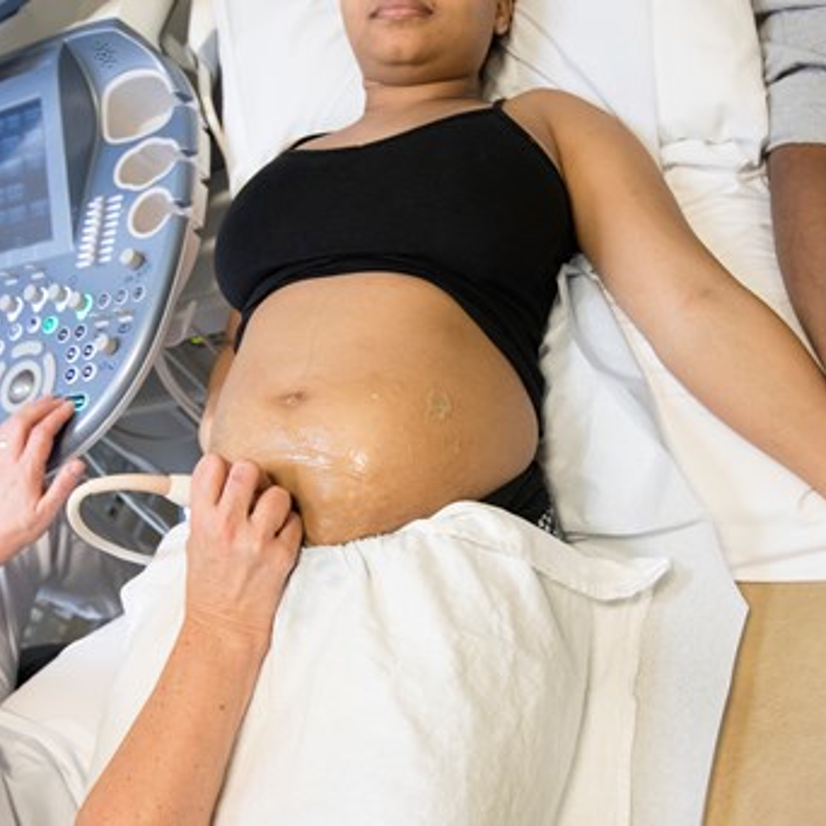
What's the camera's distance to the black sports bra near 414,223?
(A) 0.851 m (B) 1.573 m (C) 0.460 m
(A)
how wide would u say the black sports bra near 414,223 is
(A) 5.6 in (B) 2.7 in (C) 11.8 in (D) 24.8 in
(C)
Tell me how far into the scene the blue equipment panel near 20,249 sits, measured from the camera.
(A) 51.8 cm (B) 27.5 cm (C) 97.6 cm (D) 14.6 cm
(C)
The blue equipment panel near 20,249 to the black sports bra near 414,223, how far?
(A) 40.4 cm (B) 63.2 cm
(A)
